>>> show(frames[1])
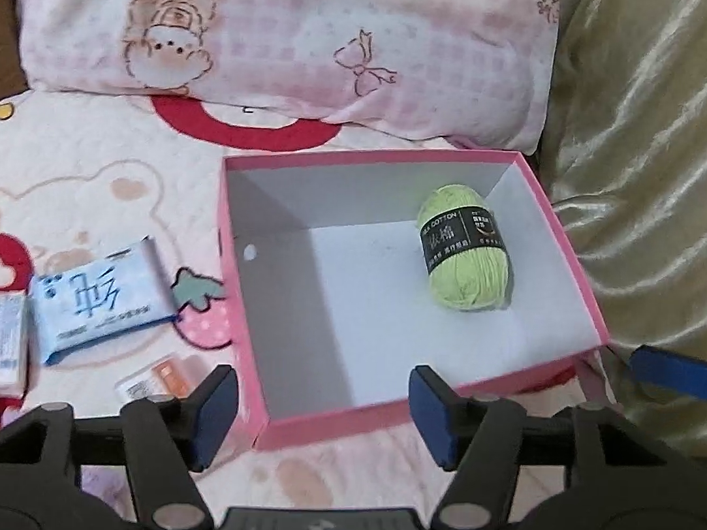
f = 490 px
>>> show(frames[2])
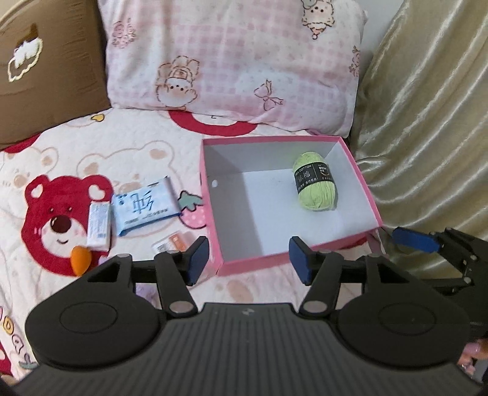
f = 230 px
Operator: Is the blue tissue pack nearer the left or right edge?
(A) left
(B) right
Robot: (A) left
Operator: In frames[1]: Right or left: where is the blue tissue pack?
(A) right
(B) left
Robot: (B) left
